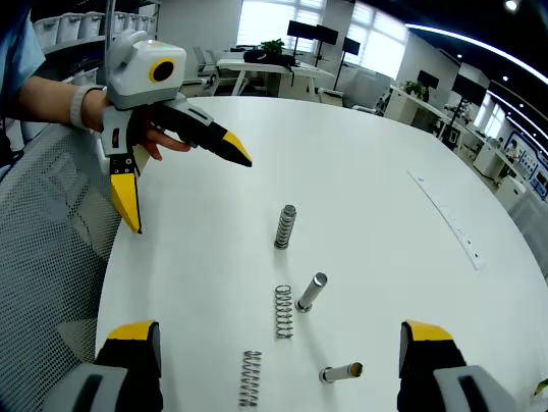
Depth comparison of pixel (138,288) and pixel (145,240): the farther is pixel (145,240).
Looking through the camera, pixel (193,205) is about 27.9 cm away.
Comparing pixel (222,132) and pixel (291,326), the smaller distance from the camera belongs to pixel (291,326).
